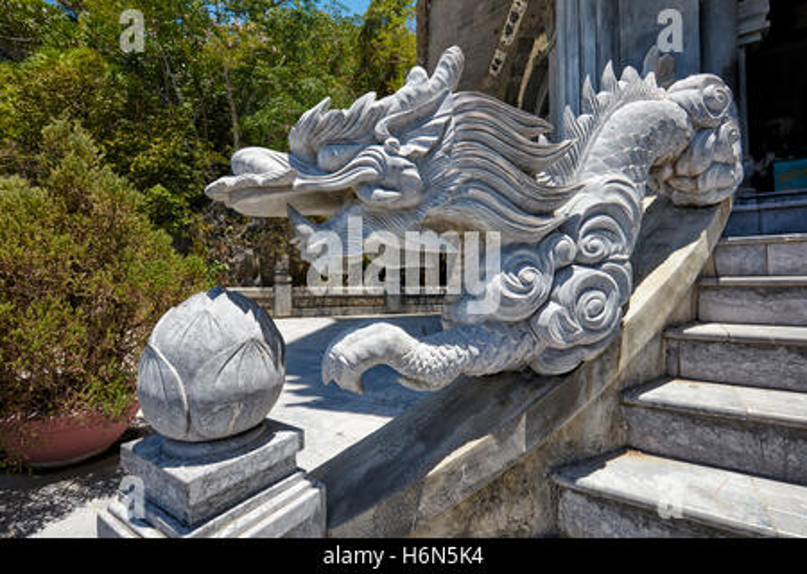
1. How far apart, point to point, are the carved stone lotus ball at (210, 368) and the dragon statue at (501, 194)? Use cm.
78.5 centimeters
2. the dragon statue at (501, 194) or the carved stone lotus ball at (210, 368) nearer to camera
the carved stone lotus ball
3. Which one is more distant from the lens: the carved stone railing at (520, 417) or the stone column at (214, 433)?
the carved stone railing
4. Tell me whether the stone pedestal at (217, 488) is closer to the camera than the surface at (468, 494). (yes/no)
yes
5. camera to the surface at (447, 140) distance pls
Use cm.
108.6 centimeters
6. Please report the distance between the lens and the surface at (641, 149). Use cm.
133.6 centimeters
